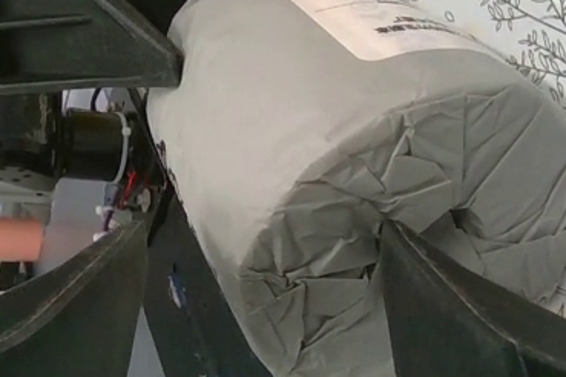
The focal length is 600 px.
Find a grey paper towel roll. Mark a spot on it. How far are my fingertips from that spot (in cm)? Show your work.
Where the fingertips would meet: at (261, 234), depth ≈ 14.9 cm
Grey paper towel roll: at (330, 112), depth ≈ 13.2 cm
Forward = object depth − fingertip depth = 13.2 − 14.9 = -1.7 cm
Right of the fingertips ≈ 1.5 cm
Down from the fingertips ≈ -2.9 cm
Distance = √(forward² + right² + down²) = √((-1.7)² + 1.5² + (-2.9)²) = 3.7 cm
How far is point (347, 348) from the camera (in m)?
0.163
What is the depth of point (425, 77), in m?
0.133
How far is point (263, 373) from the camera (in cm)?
32.9
